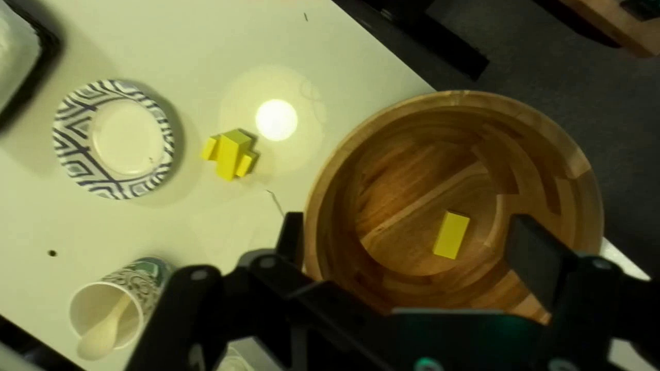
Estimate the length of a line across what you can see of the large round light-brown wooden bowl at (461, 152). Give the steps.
True size ≈ 28.5 cm
Edges: (310, 194), (602, 211)
Apparent size = √((602 − 310)² + (211 − 194)²) = 292 px
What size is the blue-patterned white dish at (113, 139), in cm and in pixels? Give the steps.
True size ≈ 14.8 cm
Edges: (85, 85), (141, 195)
Apparent size = √((141 − 85)² + (195 − 85)²) = 123 px
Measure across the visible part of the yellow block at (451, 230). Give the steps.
True size ≈ 5.9 cm
Edges: (443, 256), (457, 214)
Apparent size = √((457 − 443)² + (256 − 214)²) = 44 px
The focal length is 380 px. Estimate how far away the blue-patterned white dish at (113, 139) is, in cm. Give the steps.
Distance from the camera = focal length × true size / apparent size = 380 × 14.8 / 123 = 45.7 cm
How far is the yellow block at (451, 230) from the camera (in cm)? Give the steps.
Distance from the camera = focal length × true size / apparent size = 380 × 5.9 / 44 = 51.0 cm
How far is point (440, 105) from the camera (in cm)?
35.5
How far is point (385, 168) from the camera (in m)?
0.489
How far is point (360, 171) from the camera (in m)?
0.480
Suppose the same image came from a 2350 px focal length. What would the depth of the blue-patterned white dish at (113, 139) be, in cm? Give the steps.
Distance from the camera = focal length × true size / apparent size = 2350 × 14.8 / 123 = 282.8 cm
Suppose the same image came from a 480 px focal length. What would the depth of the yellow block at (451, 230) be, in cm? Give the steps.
Distance from the camera = focal length × true size / apparent size = 480 × 5.9 / 44 = 64.4 cm
